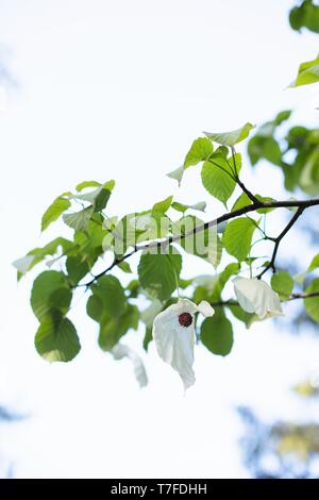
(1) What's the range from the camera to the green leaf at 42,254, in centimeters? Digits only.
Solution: 167.2
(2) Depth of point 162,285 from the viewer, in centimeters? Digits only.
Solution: 156.2
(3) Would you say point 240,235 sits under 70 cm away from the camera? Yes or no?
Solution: no
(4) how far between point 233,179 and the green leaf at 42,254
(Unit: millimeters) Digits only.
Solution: 394
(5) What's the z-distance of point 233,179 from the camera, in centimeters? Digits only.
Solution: 142.3
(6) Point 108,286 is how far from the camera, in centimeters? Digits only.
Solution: 167.5
